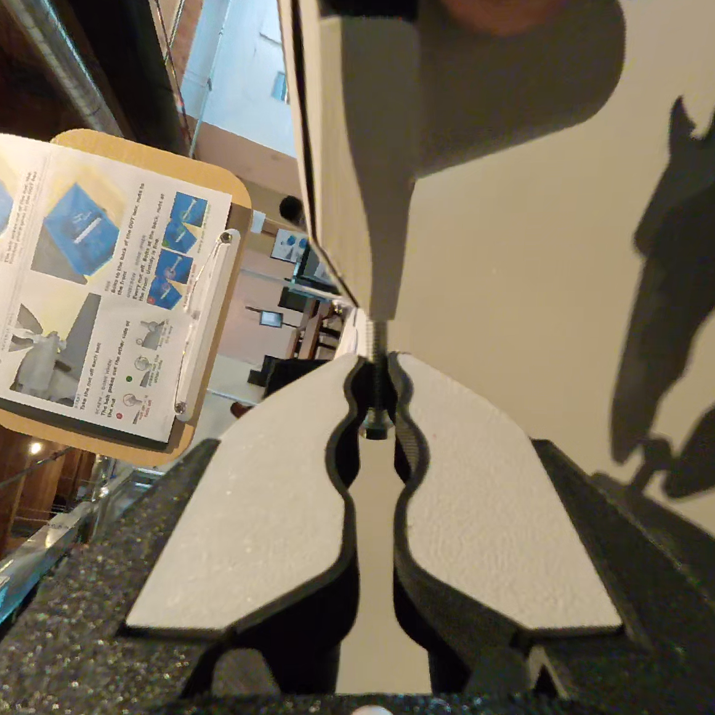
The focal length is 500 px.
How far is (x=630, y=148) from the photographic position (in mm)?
186

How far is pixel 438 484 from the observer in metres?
0.09

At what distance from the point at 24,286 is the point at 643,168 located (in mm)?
605

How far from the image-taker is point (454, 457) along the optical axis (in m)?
0.09

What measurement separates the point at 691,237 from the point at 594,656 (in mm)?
132

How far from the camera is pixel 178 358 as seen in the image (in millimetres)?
557

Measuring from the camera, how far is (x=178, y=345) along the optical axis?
1.832 feet

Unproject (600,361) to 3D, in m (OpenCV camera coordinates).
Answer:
(0.082, 0.002, 0.164)

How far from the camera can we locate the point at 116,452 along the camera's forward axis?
0.56 meters

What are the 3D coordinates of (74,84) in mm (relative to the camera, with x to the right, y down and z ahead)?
(-1766, -1688, 3392)

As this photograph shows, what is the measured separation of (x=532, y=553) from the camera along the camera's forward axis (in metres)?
0.07

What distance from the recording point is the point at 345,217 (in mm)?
99

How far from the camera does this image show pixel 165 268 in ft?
1.85

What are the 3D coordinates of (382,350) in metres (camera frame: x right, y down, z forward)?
(0.007, -0.001, 0.124)
